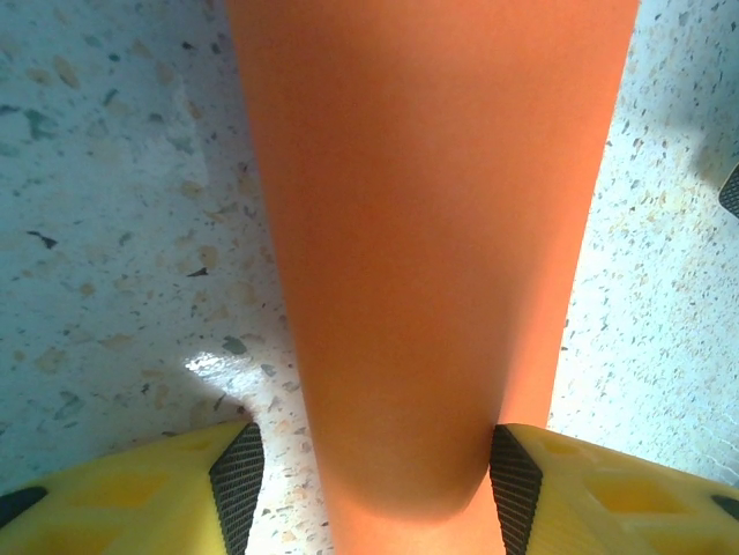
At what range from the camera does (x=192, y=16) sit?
61 mm

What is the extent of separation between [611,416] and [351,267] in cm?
16.7

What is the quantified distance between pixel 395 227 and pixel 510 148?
2.2 centimetres

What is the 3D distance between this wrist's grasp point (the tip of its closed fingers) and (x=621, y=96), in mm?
105

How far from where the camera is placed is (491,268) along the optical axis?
0.08 metres

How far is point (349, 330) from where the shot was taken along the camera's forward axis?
8.0cm

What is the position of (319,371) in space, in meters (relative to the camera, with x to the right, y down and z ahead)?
(-0.010, 0.018, 0.087)

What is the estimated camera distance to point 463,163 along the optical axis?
0.07 m

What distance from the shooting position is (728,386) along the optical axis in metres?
0.26

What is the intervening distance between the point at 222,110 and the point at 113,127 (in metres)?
0.01

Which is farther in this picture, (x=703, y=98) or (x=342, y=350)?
(x=703, y=98)

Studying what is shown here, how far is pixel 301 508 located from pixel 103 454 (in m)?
0.05

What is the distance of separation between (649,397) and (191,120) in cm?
22.0

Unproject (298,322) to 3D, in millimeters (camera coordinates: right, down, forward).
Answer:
(-13, 8, 84)

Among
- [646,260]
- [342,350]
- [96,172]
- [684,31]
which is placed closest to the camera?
[96,172]

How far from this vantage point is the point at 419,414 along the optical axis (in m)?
0.09

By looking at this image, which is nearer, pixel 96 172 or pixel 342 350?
pixel 96 172

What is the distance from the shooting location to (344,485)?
0.337 feet

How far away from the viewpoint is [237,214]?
0.07 metres

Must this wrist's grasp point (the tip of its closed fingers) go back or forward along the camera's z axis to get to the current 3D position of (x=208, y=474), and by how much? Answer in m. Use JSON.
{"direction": "back", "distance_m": 0.023}

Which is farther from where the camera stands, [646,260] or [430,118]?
[646,260]

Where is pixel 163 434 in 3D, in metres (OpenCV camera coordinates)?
(-0.038, 0.029, 0.082)

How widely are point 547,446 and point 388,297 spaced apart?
0.123 feet

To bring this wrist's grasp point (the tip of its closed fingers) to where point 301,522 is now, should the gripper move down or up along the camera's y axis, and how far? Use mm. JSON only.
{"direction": "down", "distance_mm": 27}

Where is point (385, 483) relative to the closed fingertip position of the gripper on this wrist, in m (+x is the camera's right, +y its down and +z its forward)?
(0.002, 0.012, 0.007)

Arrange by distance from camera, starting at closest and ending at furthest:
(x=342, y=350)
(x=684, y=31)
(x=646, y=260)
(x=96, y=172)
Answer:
(x=96, y=172) < (x=342, y=350) < (x=684, y=31) < (x=646, y=260)

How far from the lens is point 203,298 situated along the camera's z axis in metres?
0.08
